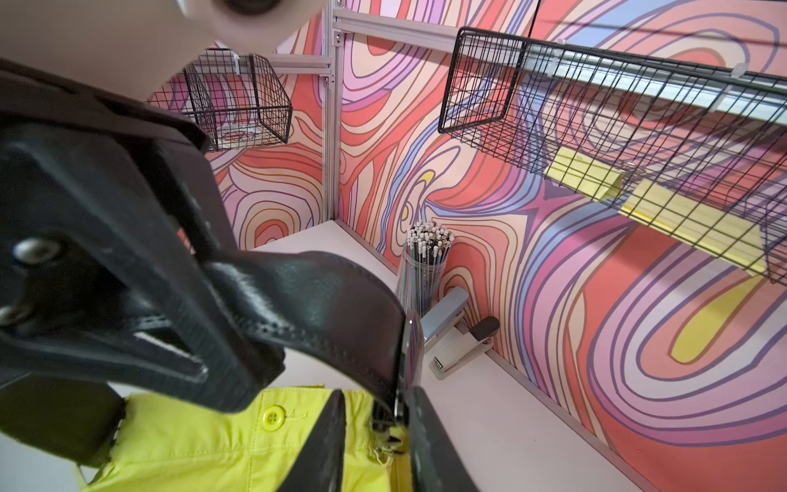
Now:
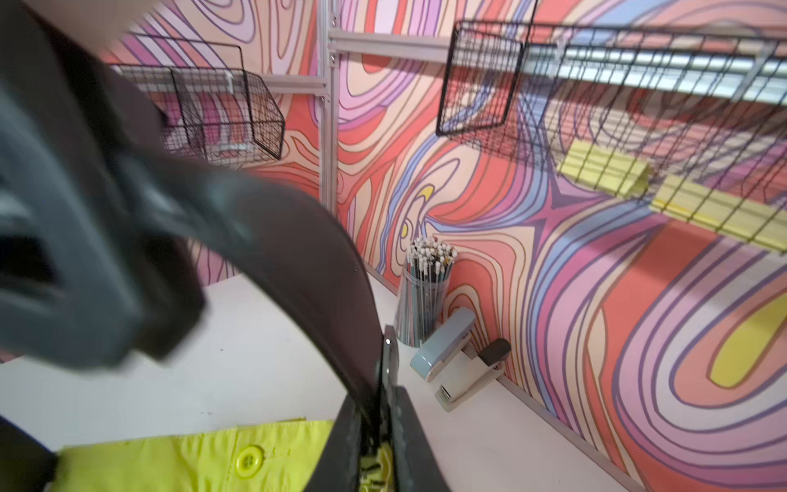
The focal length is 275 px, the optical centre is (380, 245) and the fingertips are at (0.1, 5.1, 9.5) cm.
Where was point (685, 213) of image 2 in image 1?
[647, 219]
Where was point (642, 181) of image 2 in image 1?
[615, 188]
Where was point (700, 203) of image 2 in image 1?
[659, 211]
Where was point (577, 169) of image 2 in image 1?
[562, 173]
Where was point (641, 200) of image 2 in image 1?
[612, 205]
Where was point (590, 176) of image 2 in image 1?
[571, 180]
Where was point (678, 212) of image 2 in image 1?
[641, 217]
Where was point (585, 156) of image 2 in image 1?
[569, 163]
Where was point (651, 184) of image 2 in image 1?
[628, 186]
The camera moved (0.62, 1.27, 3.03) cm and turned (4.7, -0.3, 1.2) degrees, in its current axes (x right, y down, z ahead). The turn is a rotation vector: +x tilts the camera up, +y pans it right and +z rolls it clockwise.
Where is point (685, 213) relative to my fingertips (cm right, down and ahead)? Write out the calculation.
Same point in image 1: (647, 219)
Lens distortion: small
With the camera's turn undone = (647, 219) rotated by (-4.7, 0.3, -1.2) degrees = (648, 236)
Parallax in x = 648 - 685 = -37 px
Pixels from centre = 648 - 380 = 268 px
Depth = (focal length * move right - pixels from centre * move ahead) / parallax = (275 * 0.62 - 268 * 3.03) / (-37) = (170.5 - 812.04) / (-37) = -641.54 / (-37) = 17.3 cm
Right of the camera ≈ 19.3 cm
Down from the camera ≈ -1.9 cm
Offset = (right, down, depth) - fingertips = (19.3, -1.9, 17.3) - (0.1, 5.1, 9.5) = (19.2, -7.0, 7.8) cm
Between the fingers? no
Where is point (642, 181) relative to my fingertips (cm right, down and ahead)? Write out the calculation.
Same point in image 1: (615, 188)
Lens distortion: small
With the camera's turn undone = (615, 188) rotated by (-4.7, 0.3, -1.2) degrees = (613, 206)
Parallax in x = 613 - 642 = -29 px
Pixels from centre = 613 - 380 = 233 px
Depth = (focal length * move right - pixels from centre * move ahead) / parallax = (275 * 0.62 - 233 * 3.03) / (-29) = (170.5 - 705.99) / (-29) = -535.49 / (-29) = 18.5 cm
Right of the camera ≈ 17.7 cm
Down from the camera ≈ -4.1 cm
Offset = (right, down, depth) - fingertips = (17.7, -4.1, 18.5) - (0.1, 5.1, 9.5) = (17.6, -9.2, 9.0) cm
Between the fingers? no
